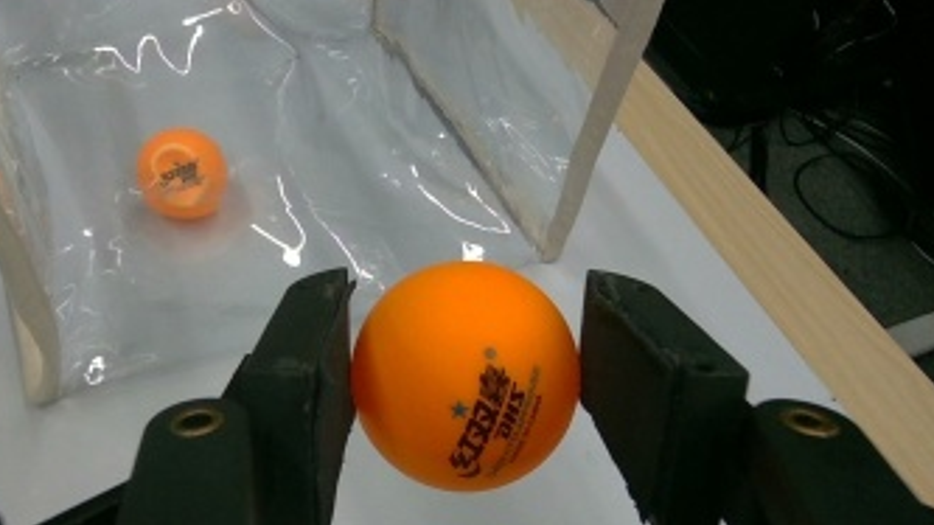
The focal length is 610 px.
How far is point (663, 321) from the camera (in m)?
0.08
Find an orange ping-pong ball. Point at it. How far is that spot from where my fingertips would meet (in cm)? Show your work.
Where the fingertips would meet: at (465, 318), depth ≈ 11.2 cm
Orange ping-pong ball: at (464, 357), depth ≈ 7.6 cm
Ahead = object depth - fingertip depth = 7.6 - 11.2 = -3.6 cm
Right of the fingertips ≈ -0.3 cm
Down from the fingertips ≈ 0.3 cm
Distance = sqrt(ahead^2 + right^2 + down^2) = sqrt((-3.6)^2 + (-0.3)^2 + 0.3^2) = 3.6 cm
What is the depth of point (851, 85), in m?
1.59
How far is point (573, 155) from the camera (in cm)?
24.3
